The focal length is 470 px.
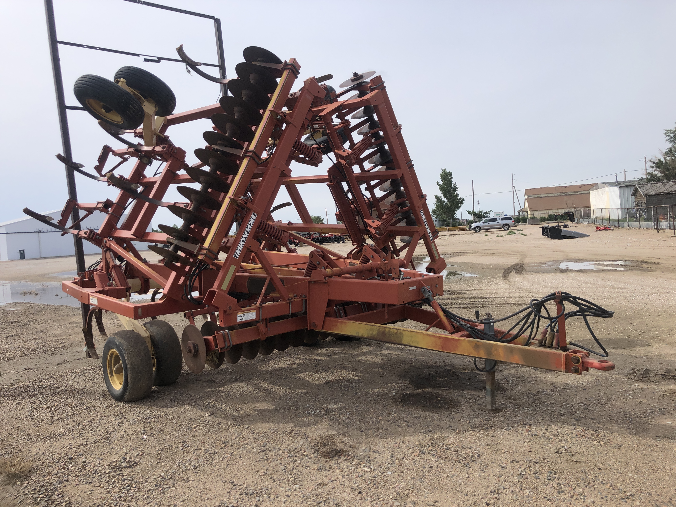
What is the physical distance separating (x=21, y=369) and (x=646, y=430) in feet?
24.8

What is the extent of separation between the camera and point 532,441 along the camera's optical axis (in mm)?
3641

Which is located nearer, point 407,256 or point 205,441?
point 205,441

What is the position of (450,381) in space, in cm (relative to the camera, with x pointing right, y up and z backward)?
(127, -144, -528)

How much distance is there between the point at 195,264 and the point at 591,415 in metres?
3.94

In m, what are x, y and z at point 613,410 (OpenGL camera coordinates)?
(2.43, -1.39, -4.13)

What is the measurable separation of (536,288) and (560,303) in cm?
819

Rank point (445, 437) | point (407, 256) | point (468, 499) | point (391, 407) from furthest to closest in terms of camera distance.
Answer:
point (407, 256)
point (391, 407)
point (445, 437)
point (468, 499)

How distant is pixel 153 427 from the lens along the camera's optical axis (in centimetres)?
438

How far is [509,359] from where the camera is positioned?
3537mm

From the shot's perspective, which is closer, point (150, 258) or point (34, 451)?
point (34, 451)

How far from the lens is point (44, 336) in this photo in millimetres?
8875

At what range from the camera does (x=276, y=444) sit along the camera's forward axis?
3953 millimetres

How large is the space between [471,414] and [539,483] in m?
1.17

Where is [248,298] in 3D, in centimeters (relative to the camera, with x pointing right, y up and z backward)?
(-118, -59, -614)

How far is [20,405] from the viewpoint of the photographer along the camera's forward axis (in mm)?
5137

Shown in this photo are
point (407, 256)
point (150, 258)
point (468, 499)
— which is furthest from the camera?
point (150, 258)

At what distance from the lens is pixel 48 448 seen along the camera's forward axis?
13.2 ft

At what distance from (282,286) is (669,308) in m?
6.94

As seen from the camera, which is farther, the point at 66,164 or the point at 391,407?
the point at 66,164

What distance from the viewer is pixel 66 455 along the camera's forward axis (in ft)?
12.8

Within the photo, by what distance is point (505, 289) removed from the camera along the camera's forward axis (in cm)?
1133

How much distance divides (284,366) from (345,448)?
248cm
